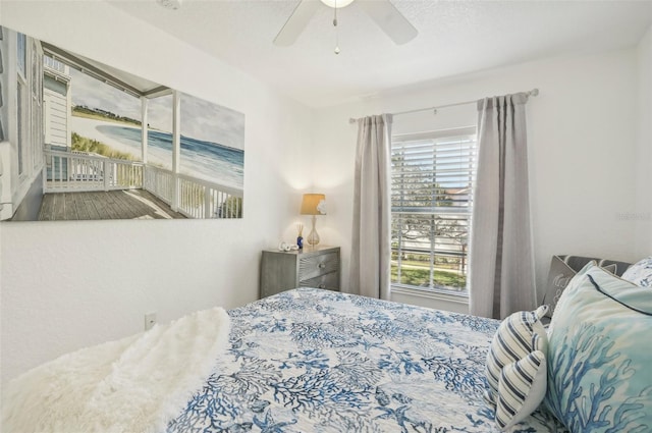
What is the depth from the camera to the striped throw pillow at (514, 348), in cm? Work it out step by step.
Edge pixels: (547, 306), (490, 401)
Real size across the line of sight ~ 33.2 cm
Apparent size = sqrt((547 - 490)**2 + (401 - 306)**2) = 111 px
Focal length ~ 310 px
Distance from the camera = focal length * real size / apparent size = 310 * 33.2 / 111 = 92.7 cm
